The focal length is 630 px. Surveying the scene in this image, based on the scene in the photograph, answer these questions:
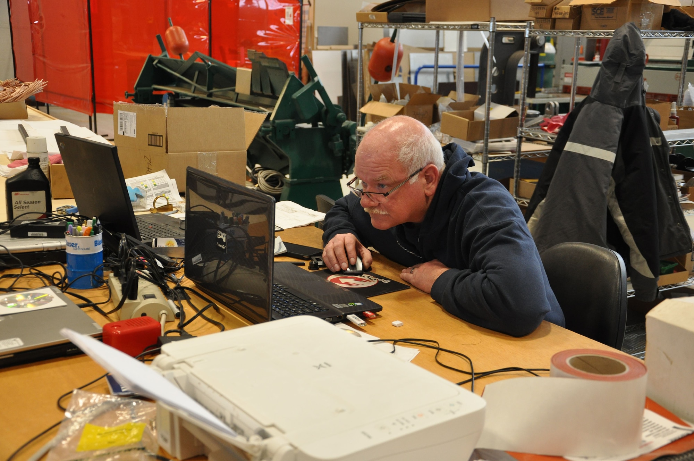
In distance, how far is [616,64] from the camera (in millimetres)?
2377

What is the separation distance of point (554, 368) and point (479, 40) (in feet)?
28.0

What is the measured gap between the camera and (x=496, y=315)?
4.52 feet

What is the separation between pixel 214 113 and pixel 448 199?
1220 mm

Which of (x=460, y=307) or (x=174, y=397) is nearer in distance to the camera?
(x=174, y=397)

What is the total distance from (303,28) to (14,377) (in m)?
6.63

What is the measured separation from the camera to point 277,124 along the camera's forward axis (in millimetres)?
3494

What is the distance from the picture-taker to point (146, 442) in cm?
92

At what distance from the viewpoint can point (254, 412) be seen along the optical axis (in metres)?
0.75

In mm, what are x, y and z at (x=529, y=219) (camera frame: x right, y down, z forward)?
(788, -46, 2730)

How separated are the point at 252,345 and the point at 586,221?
74.2 inches

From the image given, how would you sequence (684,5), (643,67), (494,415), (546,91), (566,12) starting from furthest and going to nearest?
(546,91) → (684,5) → (566,12) → (643,67) → (494,415)

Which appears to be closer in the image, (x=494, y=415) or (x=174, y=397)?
(x=174, y=397)

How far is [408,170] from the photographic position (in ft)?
5.36

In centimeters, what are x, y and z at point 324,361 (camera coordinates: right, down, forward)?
(-3, 18, 88)

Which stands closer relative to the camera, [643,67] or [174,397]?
[174,397]

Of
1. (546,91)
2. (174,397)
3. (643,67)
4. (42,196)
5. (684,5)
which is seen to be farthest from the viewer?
(546,91)

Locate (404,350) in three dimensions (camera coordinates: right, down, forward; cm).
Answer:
(12, 24, 128)

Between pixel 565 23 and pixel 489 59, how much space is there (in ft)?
1.36

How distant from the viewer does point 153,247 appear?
1.86 meters

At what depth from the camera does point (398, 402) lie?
2.57ft

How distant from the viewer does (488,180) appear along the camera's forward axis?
5.42 feet

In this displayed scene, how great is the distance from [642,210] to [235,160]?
1626mm
